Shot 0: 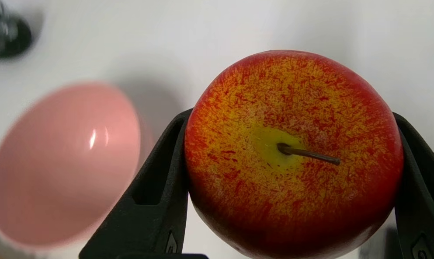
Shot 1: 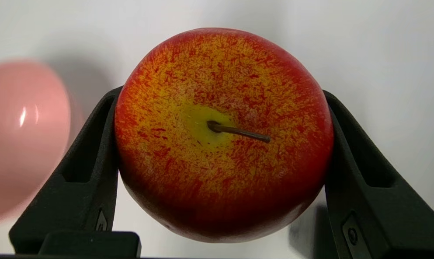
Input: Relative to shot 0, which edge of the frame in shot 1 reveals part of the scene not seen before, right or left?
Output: right
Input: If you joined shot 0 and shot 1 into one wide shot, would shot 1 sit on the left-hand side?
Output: no
